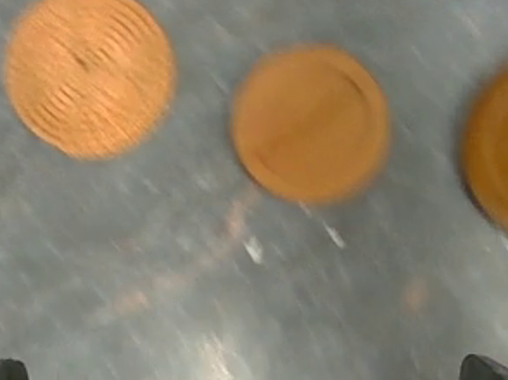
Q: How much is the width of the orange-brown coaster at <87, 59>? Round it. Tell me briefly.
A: roughly 10cm
